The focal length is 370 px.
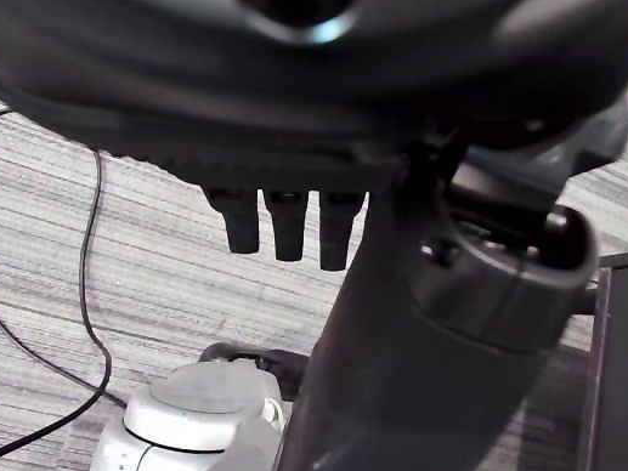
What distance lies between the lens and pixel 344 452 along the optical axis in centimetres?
7.3

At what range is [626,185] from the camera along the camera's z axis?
0.786 meters

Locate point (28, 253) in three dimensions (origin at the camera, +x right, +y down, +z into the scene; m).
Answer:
(-0.417, 0.028, 0.562)

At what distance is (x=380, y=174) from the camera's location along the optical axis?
65 mm

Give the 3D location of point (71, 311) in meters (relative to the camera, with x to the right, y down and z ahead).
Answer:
(-0.359, 0.115, 0.558)

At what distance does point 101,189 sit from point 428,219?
0.640m

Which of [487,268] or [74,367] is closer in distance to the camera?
[487,268]

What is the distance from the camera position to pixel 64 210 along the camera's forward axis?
0.579 metres

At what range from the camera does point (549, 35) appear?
0.141ft

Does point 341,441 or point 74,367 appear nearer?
point 341,441

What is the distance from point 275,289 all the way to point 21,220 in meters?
0.384

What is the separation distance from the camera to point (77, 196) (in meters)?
0.585

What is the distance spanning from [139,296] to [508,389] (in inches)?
23.71

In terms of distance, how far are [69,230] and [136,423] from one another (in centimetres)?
45.3

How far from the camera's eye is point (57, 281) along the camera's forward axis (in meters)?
0.562

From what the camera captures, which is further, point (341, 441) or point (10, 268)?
point (10, 268)

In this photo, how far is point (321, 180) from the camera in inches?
2.68

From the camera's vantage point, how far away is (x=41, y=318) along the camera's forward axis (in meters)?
0.550

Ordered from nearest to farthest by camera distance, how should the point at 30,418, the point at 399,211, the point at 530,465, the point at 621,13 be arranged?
the point at 621,13, the point at 399,211, the point at 30,418, the point at 530,465

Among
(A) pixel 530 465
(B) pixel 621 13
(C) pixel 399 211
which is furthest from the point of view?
(A) pixel 530 465

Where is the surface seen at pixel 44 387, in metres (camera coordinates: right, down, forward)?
(-0.388, 0.221, 0.535)

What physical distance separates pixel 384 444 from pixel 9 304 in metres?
0.659
